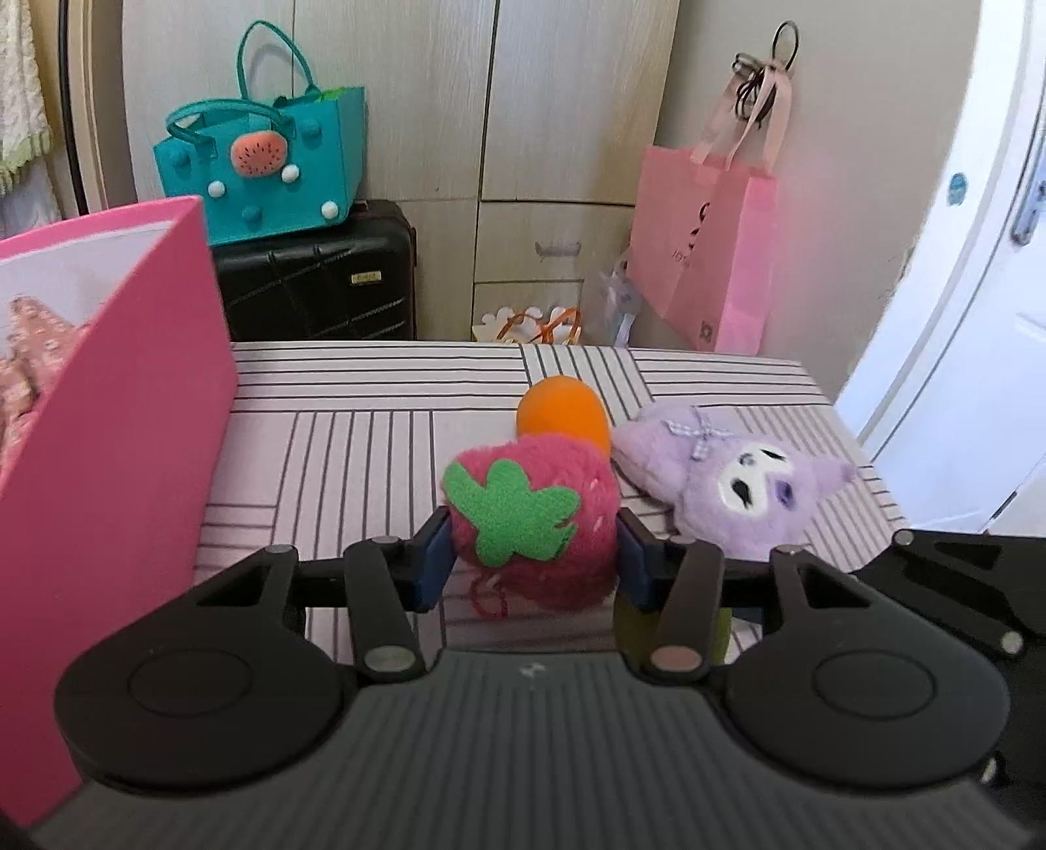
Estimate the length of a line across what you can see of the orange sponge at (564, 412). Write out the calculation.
Actual span ~ 4.2 cm
Edges: (521, 401), (609, 424)
Apparent span = sqrt((609 - 521)**2 + (424 - 401)**2) = 91 px
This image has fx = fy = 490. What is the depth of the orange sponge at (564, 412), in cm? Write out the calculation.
Distance = focal length * actual span / apparent span = 490 * 4.2 / 91 = 22.6 cm
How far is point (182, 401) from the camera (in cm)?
16.4
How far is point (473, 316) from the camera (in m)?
1.074
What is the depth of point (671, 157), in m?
0.677
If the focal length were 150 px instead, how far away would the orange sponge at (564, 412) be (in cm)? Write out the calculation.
Distance = focal length * actual span / apparent span = 150 * 4.2 / 91 = 6.9 cm
